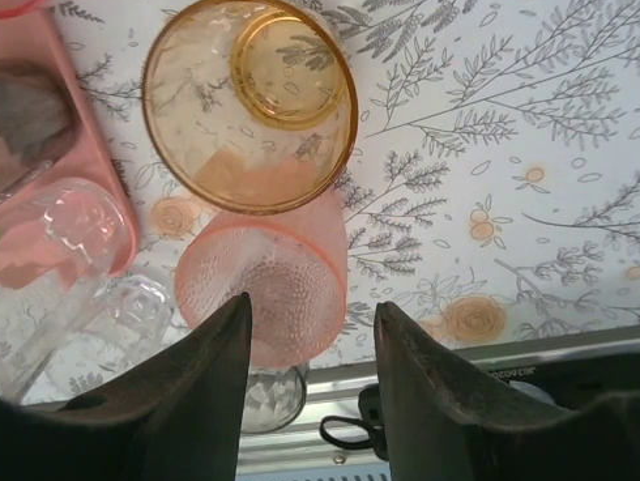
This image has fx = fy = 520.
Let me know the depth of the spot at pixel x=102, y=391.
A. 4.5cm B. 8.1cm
B
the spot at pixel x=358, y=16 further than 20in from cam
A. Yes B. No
B
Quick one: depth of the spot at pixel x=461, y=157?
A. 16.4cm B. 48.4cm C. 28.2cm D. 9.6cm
C
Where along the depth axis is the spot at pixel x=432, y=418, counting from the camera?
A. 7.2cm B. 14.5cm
A
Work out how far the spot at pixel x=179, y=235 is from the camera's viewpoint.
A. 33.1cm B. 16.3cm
A
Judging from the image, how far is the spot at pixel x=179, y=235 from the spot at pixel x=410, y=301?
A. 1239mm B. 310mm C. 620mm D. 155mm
D
